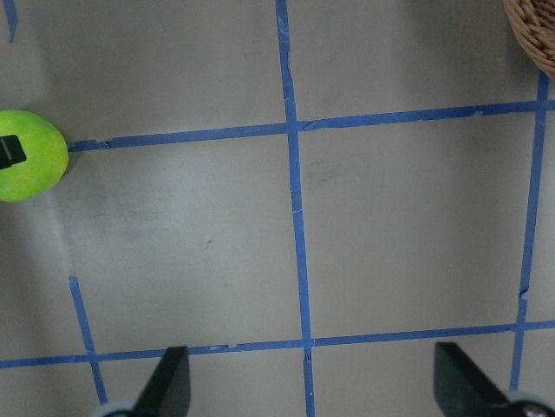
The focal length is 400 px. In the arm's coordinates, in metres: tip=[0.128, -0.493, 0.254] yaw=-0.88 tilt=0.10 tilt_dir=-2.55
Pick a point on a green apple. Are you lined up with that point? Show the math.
Green apple: pixel (29, 177)
Going straight down, the gripper lands at: (293, 213)
Error right in the picture: about -0.223 m
Error up in the picture: about 0.051 m
Picture right, in the arm's axes = (cos(yaw), sin(yaw)) = (cos(-0.88), sin(-0.88)) = (0.637, -0.771)
Picture up, in the arm's axes = (-sin(yaw), cos(yaw)) = (0.771, 0.637)
Move = error right * picture right + error up * picture up = -0.223 * (0.637, -0.771) + 0.051 * (0.771, 0.637) = (-0.103, 0.204) m
New position = tip + move = (0.128, -0.493) + (-0.103, 0.204) = (0.025, -0.289) m
Distance to move = sqrt((-0.103)^2 + 0.204^2) = 0.229 m
Lined up (within 0.02 m)? 0.229 >= 0.02, so no
